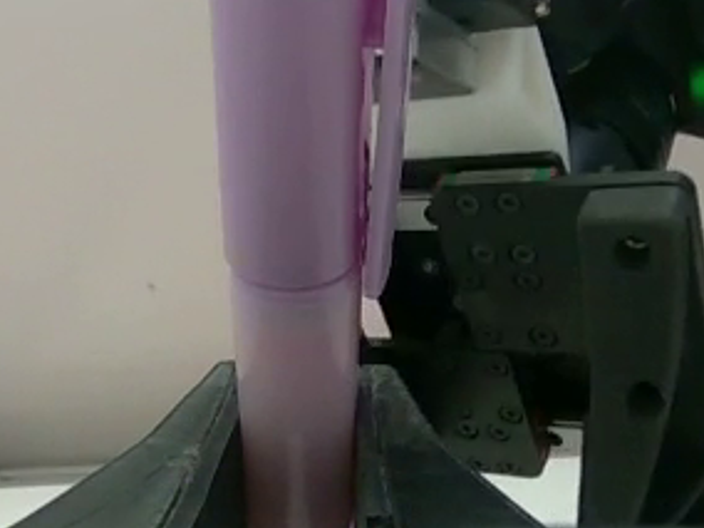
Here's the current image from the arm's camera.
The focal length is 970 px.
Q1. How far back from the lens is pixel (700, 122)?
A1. About 11.8 inches from the camera.

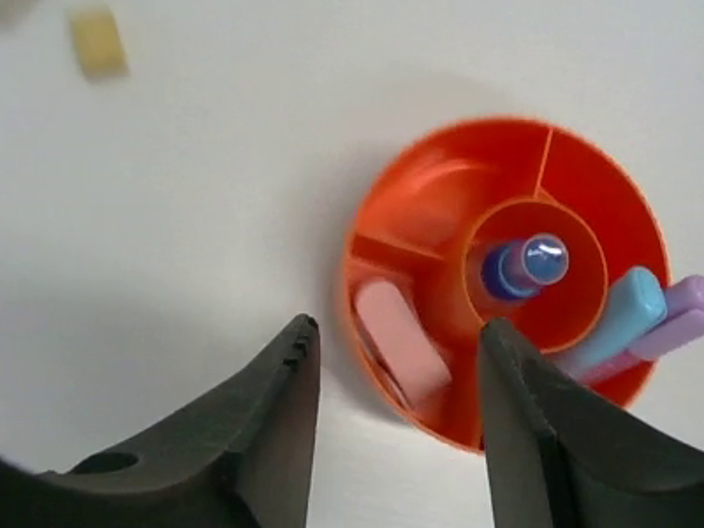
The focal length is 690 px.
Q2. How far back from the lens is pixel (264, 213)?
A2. About 15.0 inches from the camera.

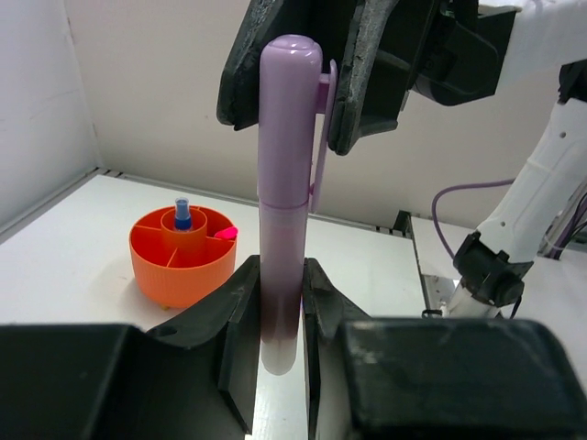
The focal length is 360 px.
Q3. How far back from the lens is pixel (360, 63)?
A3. About 3.6 inches from the camera.

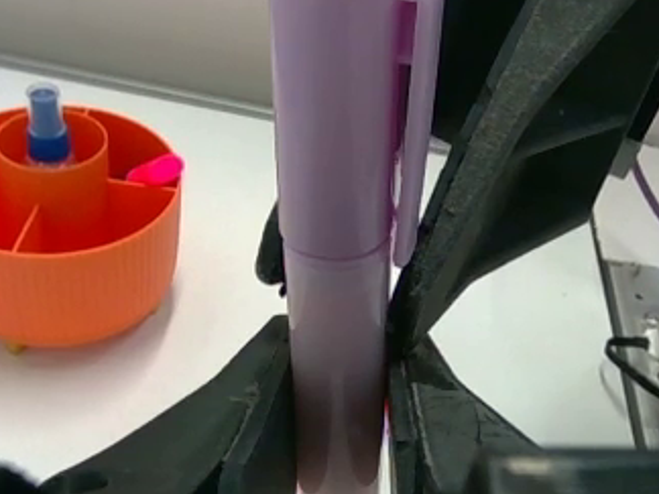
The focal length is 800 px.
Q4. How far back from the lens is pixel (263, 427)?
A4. About 3.6 inches from the camera.

